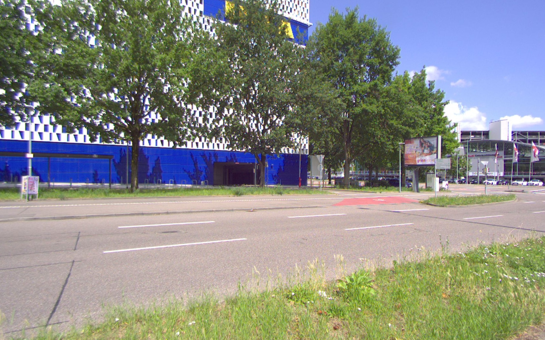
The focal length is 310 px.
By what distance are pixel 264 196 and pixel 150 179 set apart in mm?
20215

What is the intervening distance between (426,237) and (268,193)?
15625mm

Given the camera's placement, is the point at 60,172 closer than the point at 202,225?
No

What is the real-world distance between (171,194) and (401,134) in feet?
92.1

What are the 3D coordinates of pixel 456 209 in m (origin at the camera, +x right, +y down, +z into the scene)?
(8.87, 1.84, 14.99)

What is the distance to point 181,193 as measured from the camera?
19.5 m

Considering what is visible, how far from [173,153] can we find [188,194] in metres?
18.8

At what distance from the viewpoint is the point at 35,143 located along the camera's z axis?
29.5 m

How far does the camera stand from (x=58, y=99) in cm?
1765

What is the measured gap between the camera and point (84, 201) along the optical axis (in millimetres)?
14899

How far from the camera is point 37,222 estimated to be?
31.6ft

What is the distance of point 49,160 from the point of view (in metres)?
30.1

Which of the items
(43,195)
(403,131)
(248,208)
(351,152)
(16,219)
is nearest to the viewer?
(16,219)

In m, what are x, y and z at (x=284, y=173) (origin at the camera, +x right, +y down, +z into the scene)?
(1.75, 0.47, 46.40)

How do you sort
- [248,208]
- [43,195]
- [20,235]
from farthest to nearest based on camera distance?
[43,195] → [248,208] → [20,235]

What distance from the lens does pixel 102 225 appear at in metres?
8.94

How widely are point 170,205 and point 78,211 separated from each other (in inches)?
152

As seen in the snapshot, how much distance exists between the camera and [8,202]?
13.5 m

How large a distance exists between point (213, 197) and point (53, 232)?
11.3 m

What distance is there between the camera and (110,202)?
14764 millimetres

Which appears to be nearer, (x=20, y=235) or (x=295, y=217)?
(x=20, y=235)

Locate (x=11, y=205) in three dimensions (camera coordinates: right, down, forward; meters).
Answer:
(-10.89, 1.41, 12.76)

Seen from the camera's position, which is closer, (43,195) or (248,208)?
(248,208)
